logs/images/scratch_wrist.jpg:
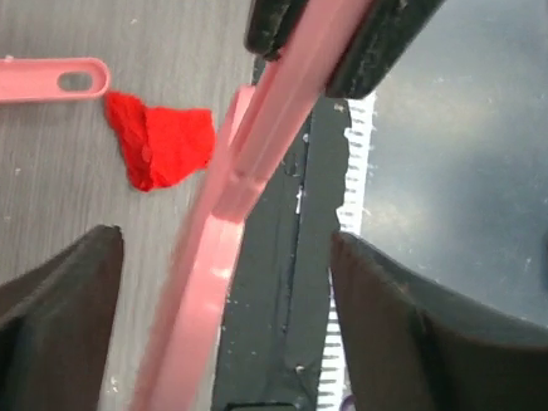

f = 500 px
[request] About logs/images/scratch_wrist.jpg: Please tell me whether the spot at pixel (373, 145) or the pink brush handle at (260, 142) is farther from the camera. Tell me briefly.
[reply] The spot at pixel (373, 145), by depth.
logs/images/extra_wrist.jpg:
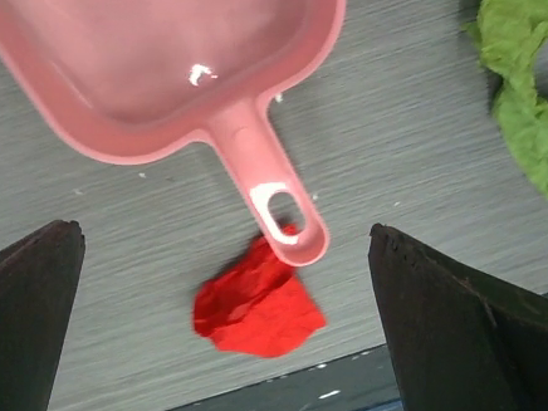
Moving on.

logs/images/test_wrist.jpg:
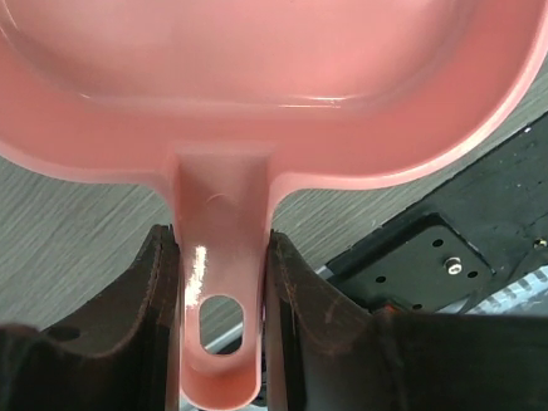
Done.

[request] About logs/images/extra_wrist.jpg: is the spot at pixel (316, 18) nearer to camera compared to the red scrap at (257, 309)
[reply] Yep
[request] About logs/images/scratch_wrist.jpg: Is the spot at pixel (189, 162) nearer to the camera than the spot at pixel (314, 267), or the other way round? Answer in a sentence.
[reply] That's the spot at pixel (189, 162).
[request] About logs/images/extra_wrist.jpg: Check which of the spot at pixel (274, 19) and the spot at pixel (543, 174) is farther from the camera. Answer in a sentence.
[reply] The more distant is the spot at pixel (543, 174).
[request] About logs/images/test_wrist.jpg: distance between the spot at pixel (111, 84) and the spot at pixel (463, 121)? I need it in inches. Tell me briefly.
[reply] Best guess: 3.6in.
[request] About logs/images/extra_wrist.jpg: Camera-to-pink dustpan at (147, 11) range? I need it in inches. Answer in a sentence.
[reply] The camera is 8.3in from the pink dustpan at (147, 11).
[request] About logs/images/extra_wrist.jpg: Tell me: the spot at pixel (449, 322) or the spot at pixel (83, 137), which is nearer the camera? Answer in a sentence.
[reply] It looks like the spot at pixel (449, 322) is nearer.
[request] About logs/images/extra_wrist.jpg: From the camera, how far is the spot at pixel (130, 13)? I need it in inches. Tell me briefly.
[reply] Looks like 8.3in.
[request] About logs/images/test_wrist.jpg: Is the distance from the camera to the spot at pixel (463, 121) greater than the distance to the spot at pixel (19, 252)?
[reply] Nope
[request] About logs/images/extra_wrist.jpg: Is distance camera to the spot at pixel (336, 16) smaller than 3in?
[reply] Nope
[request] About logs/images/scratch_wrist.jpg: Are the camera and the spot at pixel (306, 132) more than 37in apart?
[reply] Nope
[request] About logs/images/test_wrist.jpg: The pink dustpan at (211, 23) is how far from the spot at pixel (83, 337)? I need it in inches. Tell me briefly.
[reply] Straight line: 3.4in.
